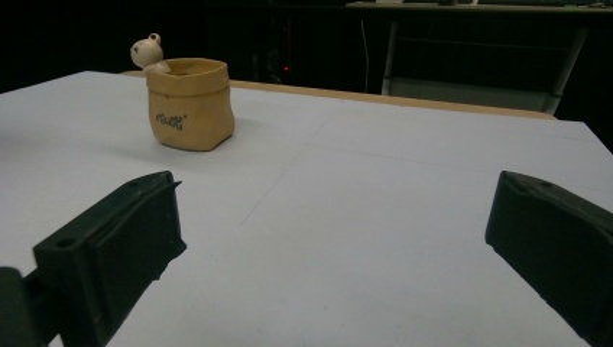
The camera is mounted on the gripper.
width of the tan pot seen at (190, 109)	7.6 cm
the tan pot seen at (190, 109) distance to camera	29.4 cm
